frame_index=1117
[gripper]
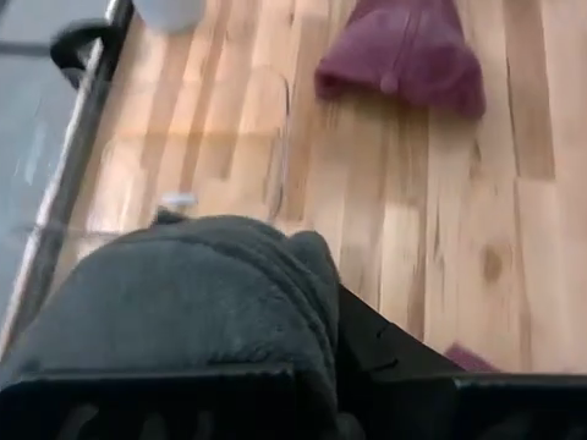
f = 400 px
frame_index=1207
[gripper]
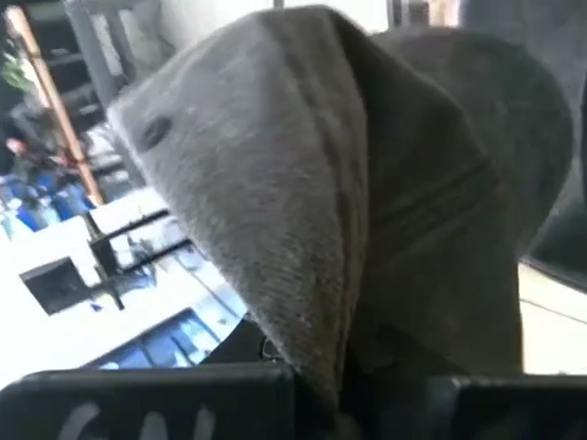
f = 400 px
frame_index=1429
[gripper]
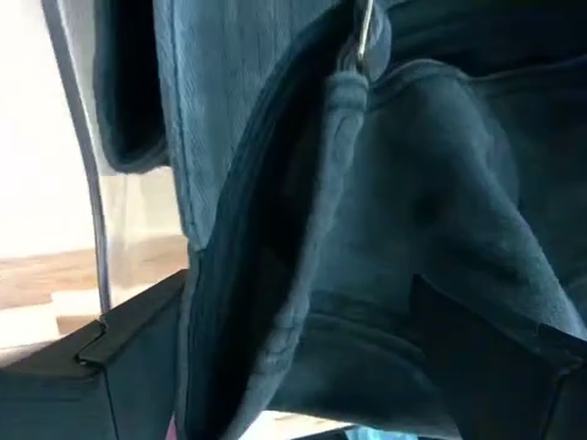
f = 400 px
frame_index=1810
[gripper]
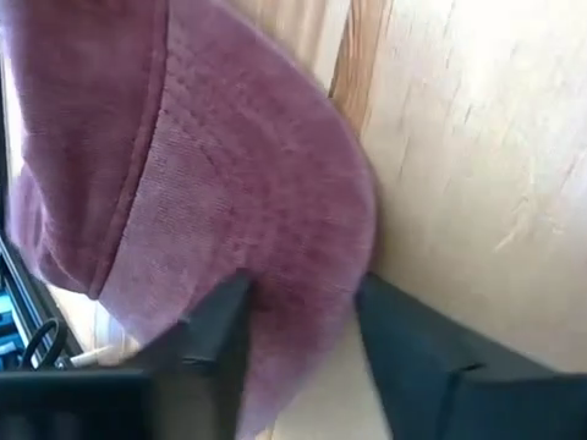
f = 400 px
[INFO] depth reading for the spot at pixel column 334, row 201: 10.3 centimeters
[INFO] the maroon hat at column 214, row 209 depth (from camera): 12.0 centimeters
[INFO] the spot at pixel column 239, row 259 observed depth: 11.7 centimeters
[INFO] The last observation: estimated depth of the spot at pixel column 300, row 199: 10.7 centimeters
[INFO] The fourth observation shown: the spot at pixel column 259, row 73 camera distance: 10.9 centimeters
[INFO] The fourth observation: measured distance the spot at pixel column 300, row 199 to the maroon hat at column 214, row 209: 2.9 centimeters
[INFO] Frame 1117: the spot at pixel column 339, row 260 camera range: 42.2 centimeters
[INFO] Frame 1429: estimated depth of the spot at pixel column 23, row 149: 16.0 centimeters
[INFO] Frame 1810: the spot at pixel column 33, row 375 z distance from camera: 3.3 centimeters
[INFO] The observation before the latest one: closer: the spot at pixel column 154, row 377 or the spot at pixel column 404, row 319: the spot at pixel column 154, row 377
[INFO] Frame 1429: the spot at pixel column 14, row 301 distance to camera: 21.3 centimeters
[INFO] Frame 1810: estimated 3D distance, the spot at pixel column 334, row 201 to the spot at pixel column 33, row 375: 7.9 centimeters
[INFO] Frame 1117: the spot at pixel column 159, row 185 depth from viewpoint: 46.7 centimeters
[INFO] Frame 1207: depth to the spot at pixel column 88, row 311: 355.9 centimeters
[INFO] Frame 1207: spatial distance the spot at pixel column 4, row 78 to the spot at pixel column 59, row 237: 131.4 centimeters
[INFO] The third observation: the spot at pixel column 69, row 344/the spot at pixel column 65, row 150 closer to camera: the spot at pixel column 69, row 344
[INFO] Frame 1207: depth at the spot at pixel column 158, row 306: 399.5 centimeters
